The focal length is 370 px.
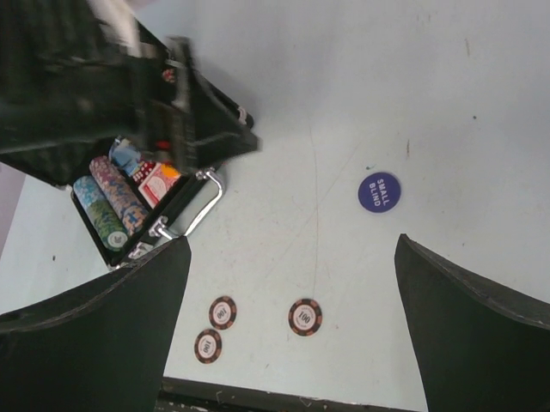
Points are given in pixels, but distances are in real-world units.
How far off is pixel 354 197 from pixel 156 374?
34.1cm

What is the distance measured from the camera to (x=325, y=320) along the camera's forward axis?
0.398 meters

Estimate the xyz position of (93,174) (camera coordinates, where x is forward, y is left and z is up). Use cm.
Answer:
(61.1, 29.2, 5.1)

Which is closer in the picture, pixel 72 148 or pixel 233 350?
pixel 233 350

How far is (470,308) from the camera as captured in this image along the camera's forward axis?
85mm

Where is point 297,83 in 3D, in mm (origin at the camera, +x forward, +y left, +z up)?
(522, -33, 173)

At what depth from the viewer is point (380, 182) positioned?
41.5 cm

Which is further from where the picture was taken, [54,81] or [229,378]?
[229,378]

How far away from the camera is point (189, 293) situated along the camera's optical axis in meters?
0.499

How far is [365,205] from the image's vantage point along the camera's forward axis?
415 mm

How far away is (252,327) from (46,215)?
0.511 metres

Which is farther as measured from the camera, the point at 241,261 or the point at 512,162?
the point at 241,261

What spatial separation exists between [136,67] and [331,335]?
31.0cm

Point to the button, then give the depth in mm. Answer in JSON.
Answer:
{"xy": [378, 191], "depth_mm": 412}

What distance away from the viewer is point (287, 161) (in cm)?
48.8

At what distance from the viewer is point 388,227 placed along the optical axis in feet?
1.297

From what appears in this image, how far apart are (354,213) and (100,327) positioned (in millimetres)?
362

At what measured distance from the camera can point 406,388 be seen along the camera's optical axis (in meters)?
0.340
